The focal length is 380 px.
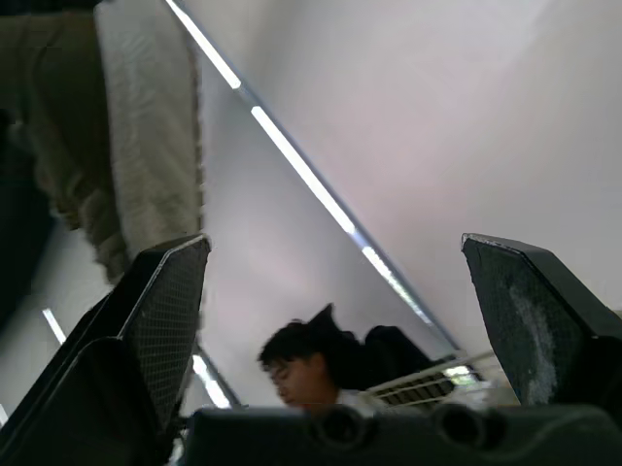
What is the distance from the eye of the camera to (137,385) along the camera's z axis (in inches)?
2.59

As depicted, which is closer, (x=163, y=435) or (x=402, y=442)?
(x=402, y=442)

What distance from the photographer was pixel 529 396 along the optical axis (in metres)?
0.075

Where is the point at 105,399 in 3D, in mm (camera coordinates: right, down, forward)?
(-33, 27, 61)

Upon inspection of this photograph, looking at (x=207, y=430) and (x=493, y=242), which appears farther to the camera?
(x=493, y=242)

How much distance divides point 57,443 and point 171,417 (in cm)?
2.3

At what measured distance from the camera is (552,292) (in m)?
0.067

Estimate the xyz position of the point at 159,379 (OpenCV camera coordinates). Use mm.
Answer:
(-28, 28, 71)

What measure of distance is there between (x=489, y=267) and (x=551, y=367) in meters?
0.028

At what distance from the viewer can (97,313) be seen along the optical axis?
0.066 m

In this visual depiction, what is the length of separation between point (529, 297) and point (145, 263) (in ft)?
0.253

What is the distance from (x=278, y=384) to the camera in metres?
0.940

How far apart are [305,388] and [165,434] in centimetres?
90.7

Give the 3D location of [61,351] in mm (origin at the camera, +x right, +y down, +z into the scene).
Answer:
(-40, 19, 60)

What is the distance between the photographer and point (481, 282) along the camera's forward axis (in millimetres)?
95

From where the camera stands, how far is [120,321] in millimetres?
63

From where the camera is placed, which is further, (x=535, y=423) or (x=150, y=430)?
(x=150, y=430)

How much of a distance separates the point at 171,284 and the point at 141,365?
1.8cm

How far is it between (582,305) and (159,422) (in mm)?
79

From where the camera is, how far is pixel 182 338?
0.083m

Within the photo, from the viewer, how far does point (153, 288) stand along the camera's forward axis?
0.234ft
